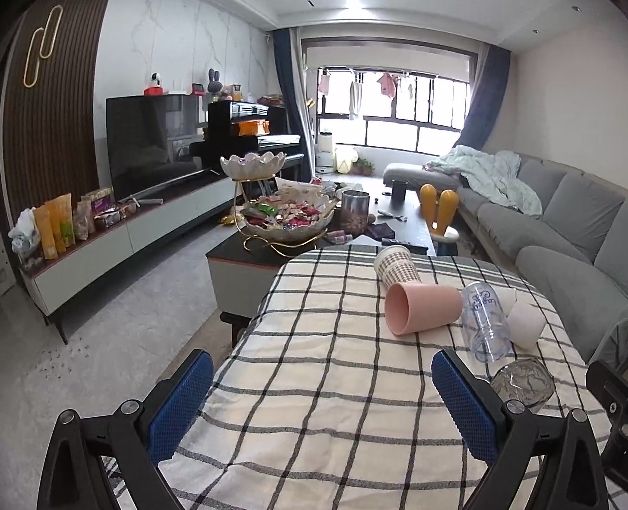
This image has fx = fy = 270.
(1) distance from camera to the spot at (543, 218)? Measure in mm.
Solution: 1394
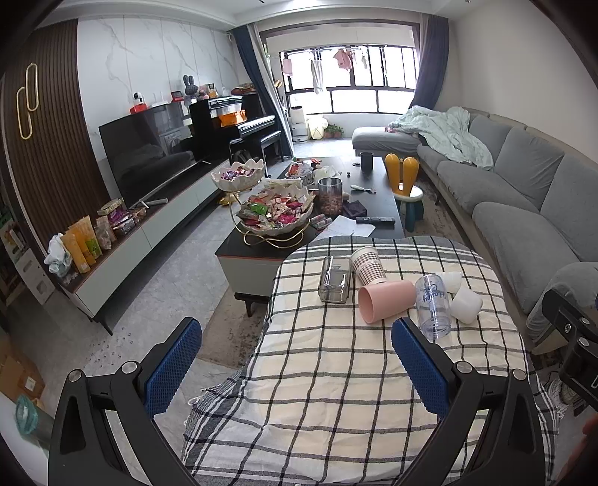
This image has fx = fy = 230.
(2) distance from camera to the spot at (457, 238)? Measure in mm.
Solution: 1316
